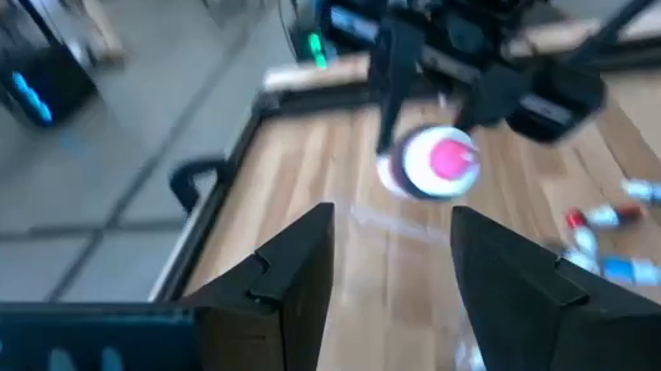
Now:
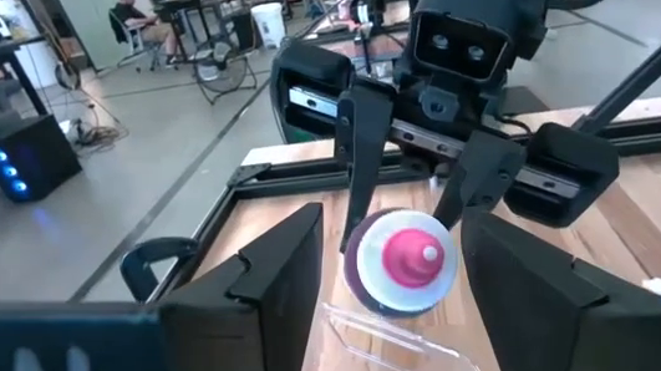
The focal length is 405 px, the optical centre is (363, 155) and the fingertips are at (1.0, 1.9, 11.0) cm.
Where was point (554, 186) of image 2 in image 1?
[551, 113]
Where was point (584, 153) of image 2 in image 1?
[577, 86]
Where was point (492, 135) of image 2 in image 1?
[506, 67]
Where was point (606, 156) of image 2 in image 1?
[594, 88]
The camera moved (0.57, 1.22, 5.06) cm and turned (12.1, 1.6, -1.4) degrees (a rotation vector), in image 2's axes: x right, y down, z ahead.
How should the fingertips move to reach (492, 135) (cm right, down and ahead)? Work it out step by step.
Same point in image 1: (506, 67)
Lens distortion: small
Without the rotation = (506, 67) rotated by (-12.1, -1.6, 1.4) degrees = (491, 158)
Parallax in y = 158 - 135 = 23 px
Pixels from centre = 158 - 155 = 3 px
Depth = (focal length * move down - pixels from centre * move ahead) / parallax = (405 * 1.22 - 3 * 5.06) / 23 = (494.1 - 15.18) / 23 = 478.92 / 23 = 20.8 cm
Right of the camera = (x - centre x) * depth / focal length = (492 - 363) * 20.8 / 405 = 6.6 cm
Down from the camera = (y - centre y) * depth / focal length = (135 - 155) * 20.8 / 405 = -1.0 cm
From the fingertips = (right, down, depth) - fingertips = (6.6, -1.0, 20.8) - (1.0, 1.9, 11.0) = (5.6, -2.9, 9.8) cm
Between the fingers? no
